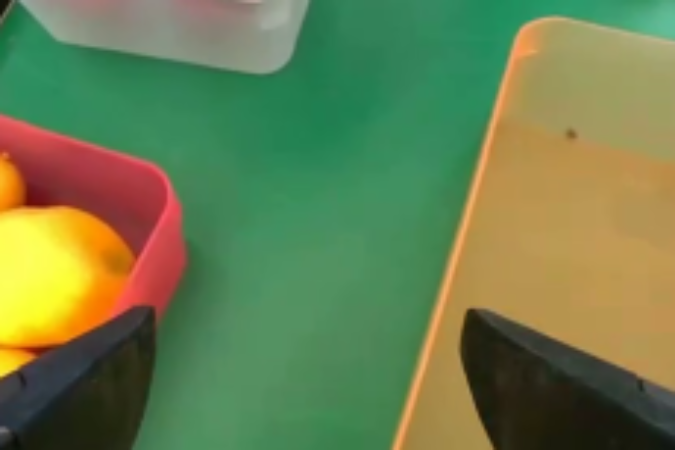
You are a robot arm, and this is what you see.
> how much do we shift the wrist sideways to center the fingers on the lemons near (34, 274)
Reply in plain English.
111 millimetres to the left, more or less.
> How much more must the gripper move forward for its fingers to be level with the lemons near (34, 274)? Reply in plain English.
112 millimetres more.
